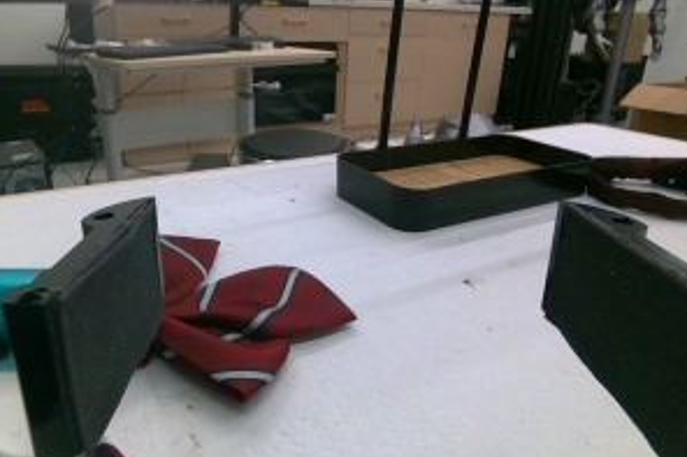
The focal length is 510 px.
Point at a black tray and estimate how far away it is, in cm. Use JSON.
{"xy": [411, 209], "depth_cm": 32.6}
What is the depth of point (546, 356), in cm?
21.5
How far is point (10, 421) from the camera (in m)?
0.175
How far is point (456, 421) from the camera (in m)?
0.180
